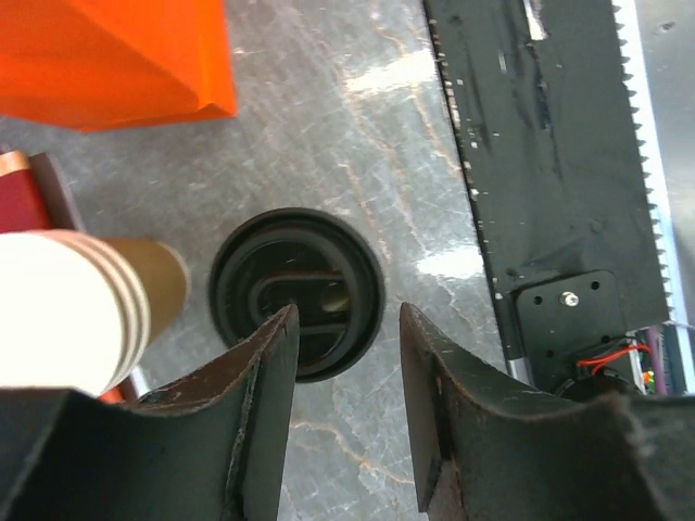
My fingers vs the round black plastic lid at (290, 255): how far apart, left to right, in inches? Reply in plain English.
The lateral move that lines the hand up with the round black plastic lid at (290, 255) is 1.1 in left.
Is the gripper going to be short of the round black plastic lid at (290, 255) even after moving 0.8 in in the direction it points? Write 1 for yes and 0 for no.
1
